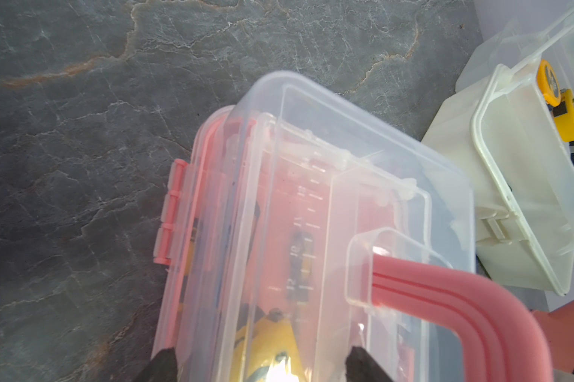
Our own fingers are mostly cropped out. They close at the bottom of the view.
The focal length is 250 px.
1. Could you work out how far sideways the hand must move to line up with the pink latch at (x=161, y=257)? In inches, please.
left: 2.5
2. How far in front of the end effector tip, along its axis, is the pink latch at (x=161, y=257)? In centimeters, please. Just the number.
7.8
